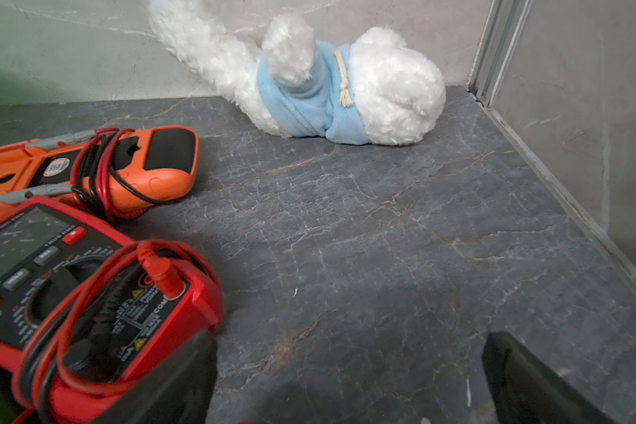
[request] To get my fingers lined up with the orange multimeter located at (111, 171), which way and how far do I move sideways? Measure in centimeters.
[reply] Roughly 20.1 centimeters to the left for the orange multimeter located at (111, 171).
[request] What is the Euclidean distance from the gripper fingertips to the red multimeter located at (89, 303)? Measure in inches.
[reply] Around 5.3 inches to the red multimeter located at (89, 303).
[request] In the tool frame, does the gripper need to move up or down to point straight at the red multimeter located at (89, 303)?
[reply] In the gripper's frame, the vertical direction toward the red multimeter located at (89, 303) is down.
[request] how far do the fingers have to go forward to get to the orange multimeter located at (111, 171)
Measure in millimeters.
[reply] The orange multimeter located at (111, 171): 143 millimeters.
